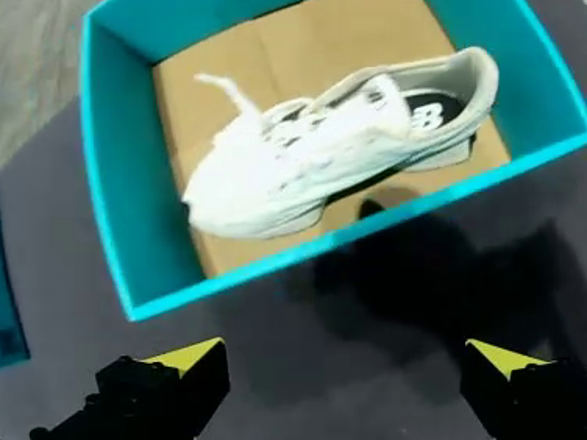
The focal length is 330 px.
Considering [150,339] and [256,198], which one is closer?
[256,198]

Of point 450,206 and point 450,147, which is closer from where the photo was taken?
point 450,147

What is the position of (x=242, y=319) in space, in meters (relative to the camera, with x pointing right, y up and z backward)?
(-0.055, -0.103, -0.334)

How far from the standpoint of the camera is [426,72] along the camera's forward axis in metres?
0.24

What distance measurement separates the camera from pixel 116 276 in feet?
0.69

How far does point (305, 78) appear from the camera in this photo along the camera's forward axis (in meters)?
0.34

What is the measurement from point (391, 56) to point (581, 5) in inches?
15.24

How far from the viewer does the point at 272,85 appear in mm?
343

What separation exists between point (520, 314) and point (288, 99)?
35.1 centimetres

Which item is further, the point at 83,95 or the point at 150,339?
the point at 150,339

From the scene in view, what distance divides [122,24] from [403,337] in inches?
17.67

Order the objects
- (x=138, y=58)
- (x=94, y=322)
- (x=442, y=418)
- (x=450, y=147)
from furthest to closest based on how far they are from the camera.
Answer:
(x=94, y=322), (x=138, y=58), (x=442, y=418), (x=450, y=147)

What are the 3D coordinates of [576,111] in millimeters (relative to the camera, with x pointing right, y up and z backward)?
(209, 86, -169)

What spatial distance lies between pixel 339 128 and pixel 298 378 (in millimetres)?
253

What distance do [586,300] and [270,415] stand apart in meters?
0.40

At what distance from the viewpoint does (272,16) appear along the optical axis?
34.9cm

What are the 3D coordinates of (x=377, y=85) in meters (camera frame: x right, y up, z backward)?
(0.058, 0.099, -0.221)

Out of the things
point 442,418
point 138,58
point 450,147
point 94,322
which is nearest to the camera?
point 450,147

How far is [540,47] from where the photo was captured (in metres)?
0.18

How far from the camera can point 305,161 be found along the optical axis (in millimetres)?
228

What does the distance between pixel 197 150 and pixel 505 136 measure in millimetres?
336

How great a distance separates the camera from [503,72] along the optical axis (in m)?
0.25

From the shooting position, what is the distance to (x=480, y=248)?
300mm
